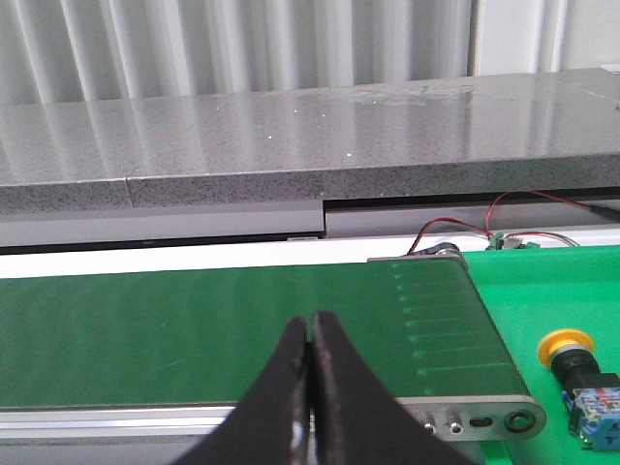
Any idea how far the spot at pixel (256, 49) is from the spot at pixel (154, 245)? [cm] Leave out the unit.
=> 55.6
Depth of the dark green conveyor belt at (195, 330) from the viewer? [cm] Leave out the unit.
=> 32.8
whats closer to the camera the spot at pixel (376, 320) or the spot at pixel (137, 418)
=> spot at pixel (137, 418)
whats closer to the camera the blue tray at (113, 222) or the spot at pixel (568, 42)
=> Can't see any blue tray
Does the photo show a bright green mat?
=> Yes
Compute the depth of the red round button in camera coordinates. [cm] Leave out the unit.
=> No red round button in view
